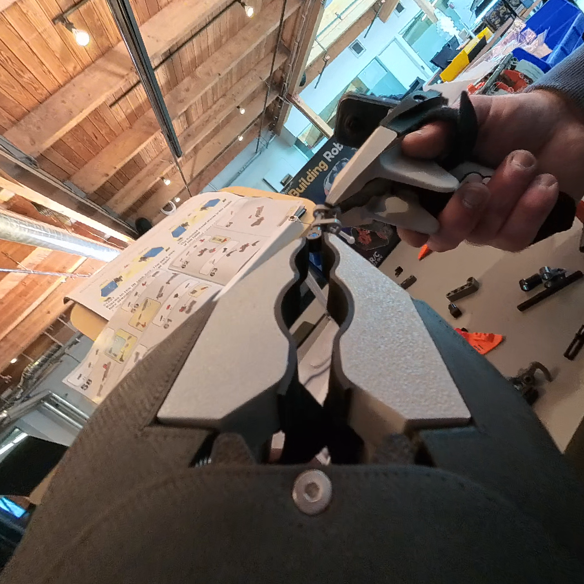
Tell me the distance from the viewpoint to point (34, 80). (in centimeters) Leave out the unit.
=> 289.0
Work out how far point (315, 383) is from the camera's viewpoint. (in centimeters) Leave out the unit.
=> 43.9
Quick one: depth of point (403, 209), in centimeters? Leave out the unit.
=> 19.6
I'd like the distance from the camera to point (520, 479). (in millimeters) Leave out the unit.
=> 53
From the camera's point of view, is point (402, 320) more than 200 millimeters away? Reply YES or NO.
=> NO.
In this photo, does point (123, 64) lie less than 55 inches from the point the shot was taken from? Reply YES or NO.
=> NO.
